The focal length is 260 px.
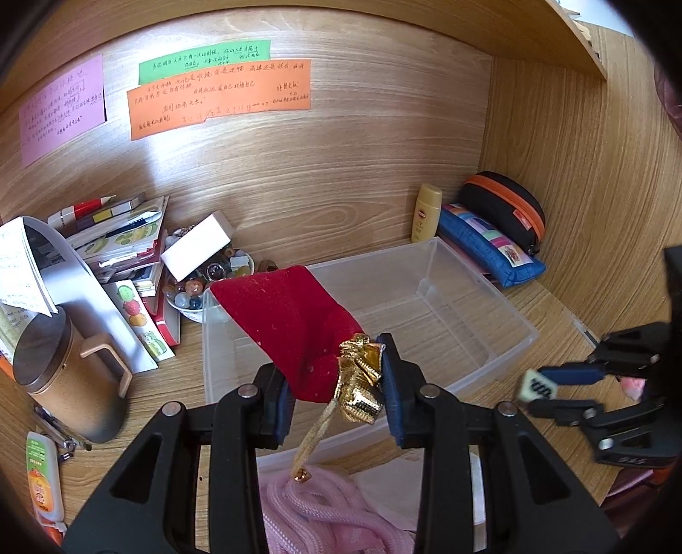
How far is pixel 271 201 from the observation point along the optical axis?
0.310 m

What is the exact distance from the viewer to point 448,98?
0.309 m

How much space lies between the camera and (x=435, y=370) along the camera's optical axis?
240 mm

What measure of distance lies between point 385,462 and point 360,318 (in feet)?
0.525

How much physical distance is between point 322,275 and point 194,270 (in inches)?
5.27

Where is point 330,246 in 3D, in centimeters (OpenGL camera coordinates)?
(-1.4, 4.4, -38.3)

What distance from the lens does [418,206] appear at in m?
0.380

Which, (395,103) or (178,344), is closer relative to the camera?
(178,344)

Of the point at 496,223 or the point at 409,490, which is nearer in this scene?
the point at 409,490

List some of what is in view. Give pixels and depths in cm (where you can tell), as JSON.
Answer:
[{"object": "clear plastic bin", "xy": [468, 307]}, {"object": "tile", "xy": [538, 386], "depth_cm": 13.8}, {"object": "pink rope", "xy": [306, 512]}, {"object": "yellow bottle", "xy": [426, 214], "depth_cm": 37.1}, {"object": "red velvet pouch", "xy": [294, 324], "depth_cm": 10.9}, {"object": "brown mug", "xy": [67, 374]}]

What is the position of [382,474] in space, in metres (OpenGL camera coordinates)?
(0.033, -0.155, -0.160)

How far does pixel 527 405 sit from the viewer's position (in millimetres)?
133

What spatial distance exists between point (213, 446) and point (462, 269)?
0.871 feet

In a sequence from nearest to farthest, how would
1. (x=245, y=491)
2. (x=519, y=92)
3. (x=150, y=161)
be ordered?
(x=245, y=491) < (x=150, y=161) < (x=519, y=92)

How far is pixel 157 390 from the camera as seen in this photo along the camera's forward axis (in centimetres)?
20.2

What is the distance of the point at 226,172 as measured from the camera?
0.865 ft

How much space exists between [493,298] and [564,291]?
0.229 meters

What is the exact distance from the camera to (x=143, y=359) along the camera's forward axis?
20.8 centimetres
